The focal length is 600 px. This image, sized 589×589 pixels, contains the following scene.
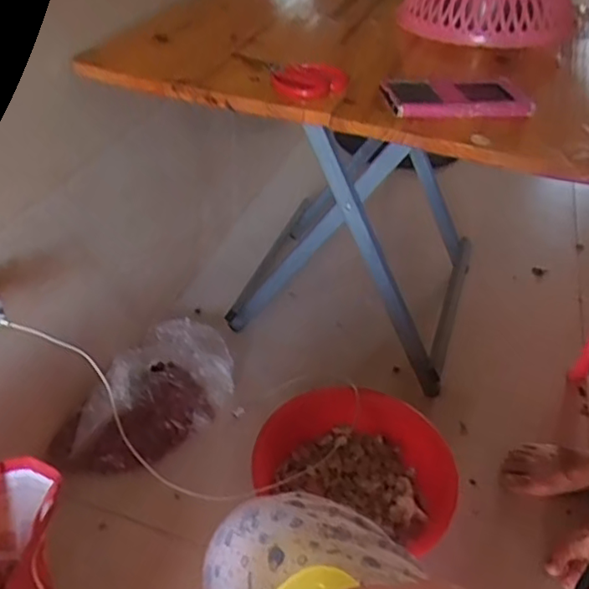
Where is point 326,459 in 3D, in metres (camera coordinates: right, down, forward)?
(0.050, 0.256, 0.929)

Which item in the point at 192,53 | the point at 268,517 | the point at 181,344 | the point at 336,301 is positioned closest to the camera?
the point at 268,517

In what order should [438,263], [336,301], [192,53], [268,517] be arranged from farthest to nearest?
1. [438,263]
2. [336,301]
3. [192,53]
4. [268,517]

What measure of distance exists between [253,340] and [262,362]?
0.158ft

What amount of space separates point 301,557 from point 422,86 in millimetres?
552

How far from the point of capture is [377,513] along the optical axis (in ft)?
2.75

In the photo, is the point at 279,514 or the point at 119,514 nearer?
the point at 279,514

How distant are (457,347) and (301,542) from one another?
129.4 cm

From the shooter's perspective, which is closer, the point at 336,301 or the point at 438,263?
the point at 336,301

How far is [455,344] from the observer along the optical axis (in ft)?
5.25

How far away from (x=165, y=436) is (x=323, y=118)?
571mm

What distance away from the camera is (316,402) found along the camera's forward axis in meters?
0.95

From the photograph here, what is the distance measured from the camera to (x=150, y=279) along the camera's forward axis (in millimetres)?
1150

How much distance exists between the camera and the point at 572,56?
35.33 inches

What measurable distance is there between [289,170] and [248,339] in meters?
0.43

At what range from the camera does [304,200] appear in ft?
4.88

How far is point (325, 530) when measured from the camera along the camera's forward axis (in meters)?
0.41

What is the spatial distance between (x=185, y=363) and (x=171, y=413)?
0.13 metres

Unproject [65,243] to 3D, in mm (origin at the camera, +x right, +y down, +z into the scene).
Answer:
(-329, -73, 861)

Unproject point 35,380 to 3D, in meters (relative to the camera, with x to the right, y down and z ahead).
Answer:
(-0.366, 0.121, 0.848)

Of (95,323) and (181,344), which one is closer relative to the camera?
(95,323)

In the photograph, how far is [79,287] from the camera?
0.92 metres

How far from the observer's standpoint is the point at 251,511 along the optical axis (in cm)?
42.0
